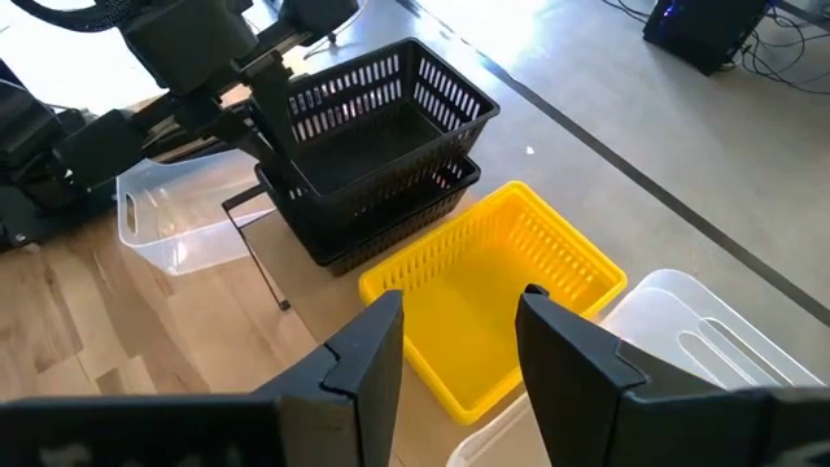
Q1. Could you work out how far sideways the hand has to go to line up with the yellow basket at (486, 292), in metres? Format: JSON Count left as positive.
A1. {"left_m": -0.043}

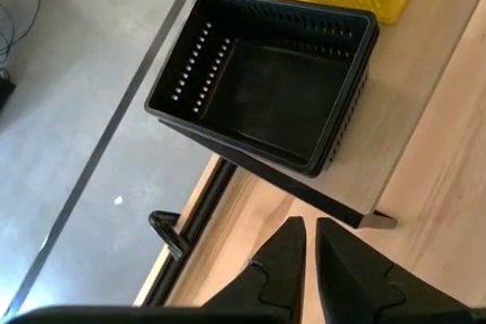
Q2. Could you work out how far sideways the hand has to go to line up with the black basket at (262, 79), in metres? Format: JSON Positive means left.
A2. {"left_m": 0.030}

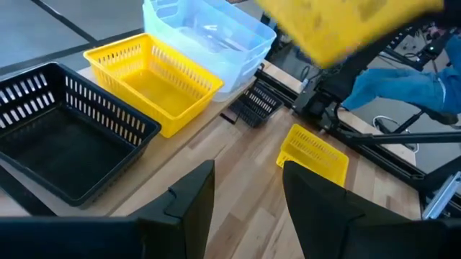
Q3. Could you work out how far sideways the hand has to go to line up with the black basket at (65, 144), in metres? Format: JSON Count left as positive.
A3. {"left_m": 0.203}

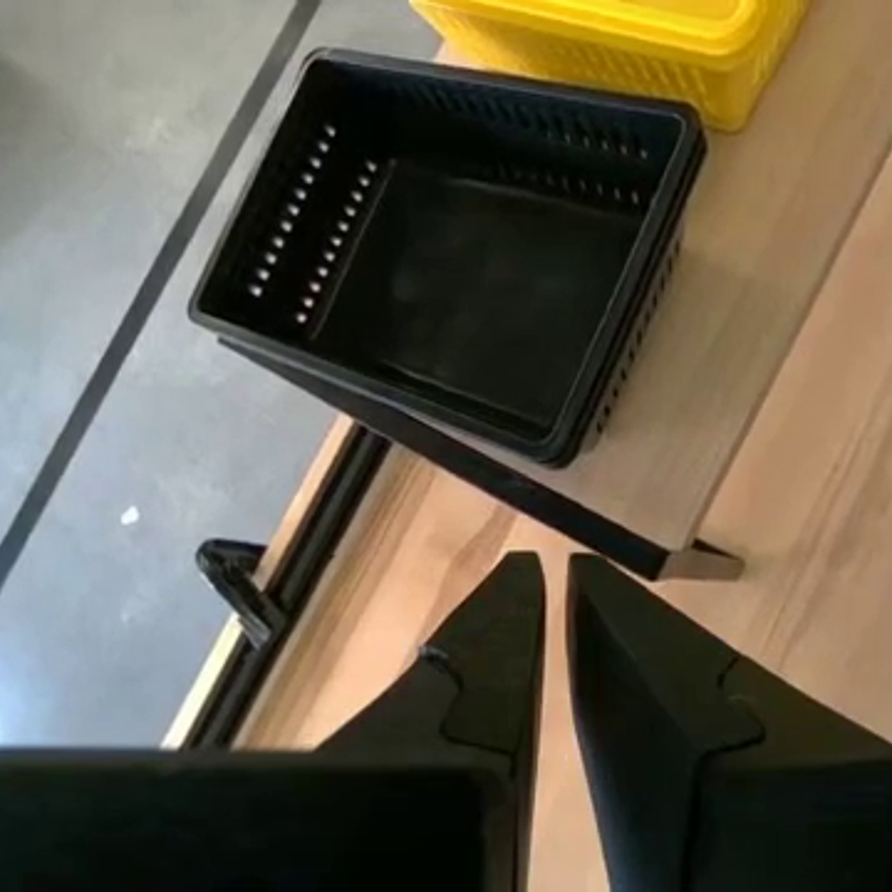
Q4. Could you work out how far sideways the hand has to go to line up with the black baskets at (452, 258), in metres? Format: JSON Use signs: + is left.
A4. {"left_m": 0.029}

